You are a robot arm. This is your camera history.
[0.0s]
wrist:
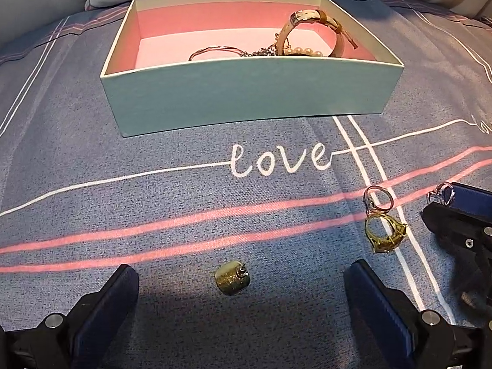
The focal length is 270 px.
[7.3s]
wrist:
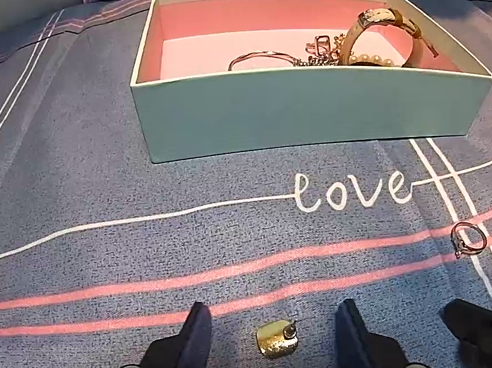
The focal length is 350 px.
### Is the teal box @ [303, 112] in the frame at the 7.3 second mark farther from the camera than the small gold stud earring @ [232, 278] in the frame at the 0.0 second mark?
yep

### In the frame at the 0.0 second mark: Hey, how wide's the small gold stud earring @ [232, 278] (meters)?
0.016

